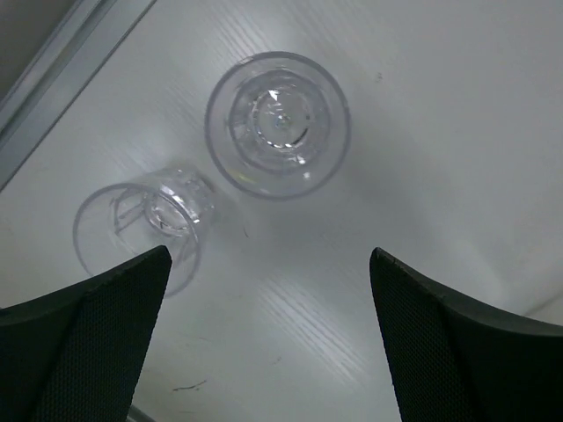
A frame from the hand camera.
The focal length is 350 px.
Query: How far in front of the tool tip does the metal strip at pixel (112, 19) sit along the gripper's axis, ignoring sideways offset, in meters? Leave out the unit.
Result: 0.201
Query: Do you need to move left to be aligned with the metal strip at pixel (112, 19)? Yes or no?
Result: yes
